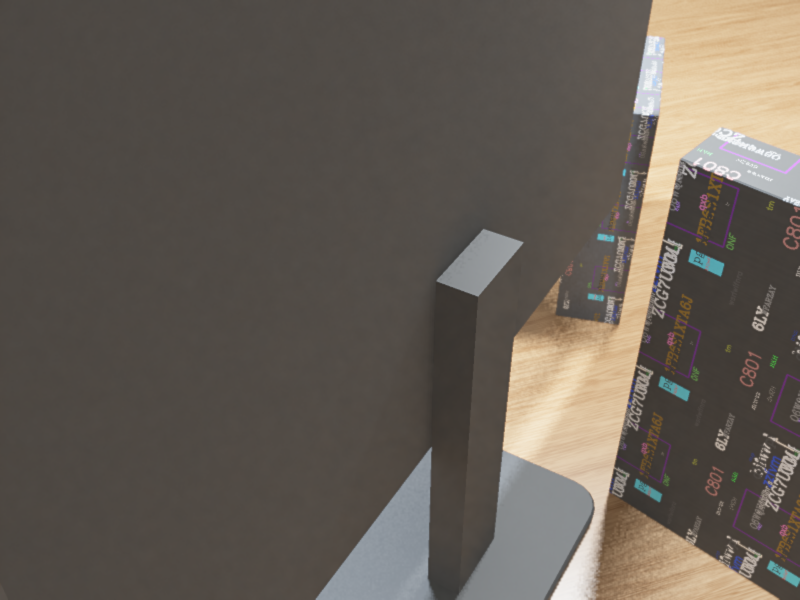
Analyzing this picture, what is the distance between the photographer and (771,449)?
2.013 ft

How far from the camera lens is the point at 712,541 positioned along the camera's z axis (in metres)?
0.694

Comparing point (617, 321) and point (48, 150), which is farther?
point (617, 321)

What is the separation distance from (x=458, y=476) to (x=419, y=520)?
0.457 ft

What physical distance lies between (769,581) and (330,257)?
45.4cm

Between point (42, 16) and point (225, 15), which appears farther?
point (225, 15)

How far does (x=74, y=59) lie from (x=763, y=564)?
1.955 feet

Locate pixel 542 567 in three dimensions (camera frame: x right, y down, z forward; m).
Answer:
(0.102, 0.192, 0.684)

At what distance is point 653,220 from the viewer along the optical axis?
1034mm

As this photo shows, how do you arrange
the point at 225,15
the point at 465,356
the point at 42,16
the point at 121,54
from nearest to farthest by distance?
1. the point at 42,16
2. the point at 121,54
3. the point at 225,15
4. the point at 465,356

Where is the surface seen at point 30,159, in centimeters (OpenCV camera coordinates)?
(-9.4, -3.6, 24.3)

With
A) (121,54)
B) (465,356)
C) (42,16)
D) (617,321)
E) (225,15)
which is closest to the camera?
(42,16)

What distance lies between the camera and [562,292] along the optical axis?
893mm

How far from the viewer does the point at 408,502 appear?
2.392 feet

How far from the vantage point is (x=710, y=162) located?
551mm

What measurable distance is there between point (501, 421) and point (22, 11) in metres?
0.443

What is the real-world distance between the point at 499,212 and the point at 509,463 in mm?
271

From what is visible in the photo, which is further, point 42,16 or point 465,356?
point 465,356

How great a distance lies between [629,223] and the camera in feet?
2.718

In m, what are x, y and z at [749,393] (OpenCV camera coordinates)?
(0.221, 0.059, 0.604)

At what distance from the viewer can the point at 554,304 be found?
926 mm

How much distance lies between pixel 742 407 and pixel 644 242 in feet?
1.353

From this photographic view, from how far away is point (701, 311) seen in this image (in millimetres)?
599
